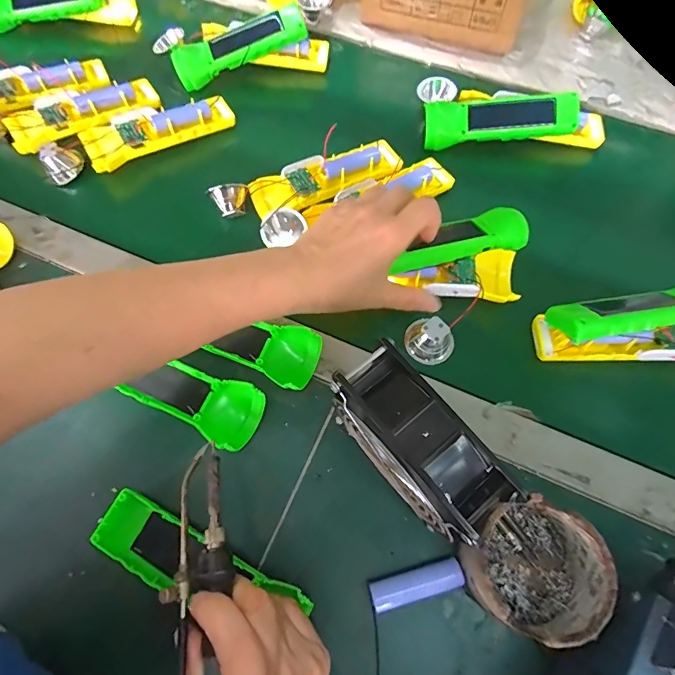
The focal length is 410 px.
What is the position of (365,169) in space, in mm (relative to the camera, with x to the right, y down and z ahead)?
(29, -178, 439)

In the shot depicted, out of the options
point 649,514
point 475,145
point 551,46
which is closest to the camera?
point 649,514

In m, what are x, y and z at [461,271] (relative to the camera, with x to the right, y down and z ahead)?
(0.115, -0.061, 0.381)

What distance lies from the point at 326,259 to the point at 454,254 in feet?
0.445

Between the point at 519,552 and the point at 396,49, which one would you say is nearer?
the point at 519,552

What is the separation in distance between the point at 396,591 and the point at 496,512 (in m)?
0.092

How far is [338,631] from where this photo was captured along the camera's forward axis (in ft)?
0.945

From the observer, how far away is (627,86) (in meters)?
0.503

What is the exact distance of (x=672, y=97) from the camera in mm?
498

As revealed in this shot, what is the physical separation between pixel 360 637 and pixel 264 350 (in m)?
0.224

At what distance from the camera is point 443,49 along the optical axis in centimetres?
54.3

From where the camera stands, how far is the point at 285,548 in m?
0.313

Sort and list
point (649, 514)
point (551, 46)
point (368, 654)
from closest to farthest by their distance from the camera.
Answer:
point (368, 654) < point (649, 514) < point (551, 46)

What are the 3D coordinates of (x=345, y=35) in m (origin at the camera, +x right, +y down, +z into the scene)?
(0.011, -0.398, 0.544)

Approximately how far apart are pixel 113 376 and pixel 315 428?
0.158 meters

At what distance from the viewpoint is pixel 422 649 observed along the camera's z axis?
287mm

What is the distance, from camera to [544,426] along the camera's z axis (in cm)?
34.3

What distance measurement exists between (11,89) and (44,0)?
16.0 cm

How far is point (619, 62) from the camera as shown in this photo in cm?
52.7

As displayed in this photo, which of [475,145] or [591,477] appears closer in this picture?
[591,477]

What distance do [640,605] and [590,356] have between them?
0.187m

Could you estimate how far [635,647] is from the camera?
0.230 m
